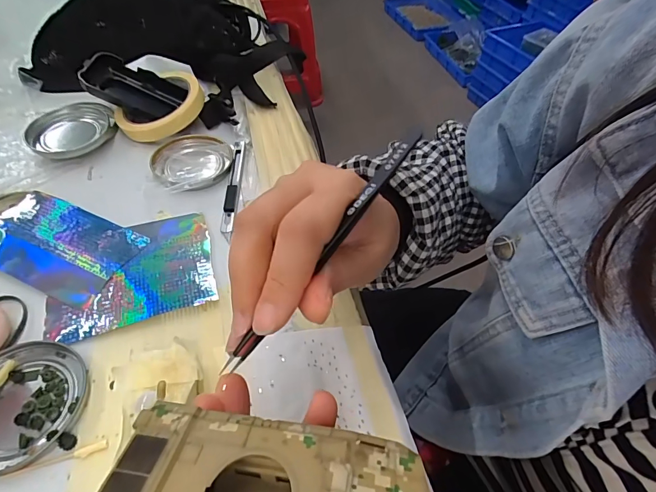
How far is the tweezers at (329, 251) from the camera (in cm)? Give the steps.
Edge pixels: (419, 132), (225, 373)
True size parallel to the image plane: about 13.1 cm
Apparent size = sqrt((419 - 225)^2 + (373 - 132)^2) = 309 px
Focal length: about 390 px
Depth = focal length * true size / apparent size = 390 * 13.1 / 309 = 16.5 cm
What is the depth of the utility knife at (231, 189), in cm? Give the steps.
Edge pixels: (242, 141), (225, 237)
True size parallel to the image plane: about 9.6 cm
Apparent size = sqrt((242 - 225)^2 + (237 - 141)^2) = 97 px
Depth = focal length * true size / apparent size = 390 * 9.6 / 97 = 38.6 cm
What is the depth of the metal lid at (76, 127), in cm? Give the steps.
Edge pixels: (26, 145), (113, 113)
True size parallel to the image plane: about 9.8 cm
Apparent size = sqrt((113 - 26)^2 + (145 - 113)^2) = 93 px
Depth = focal length * true size / apparent size = 390 * 9.8 / 93 = 41.1 cm
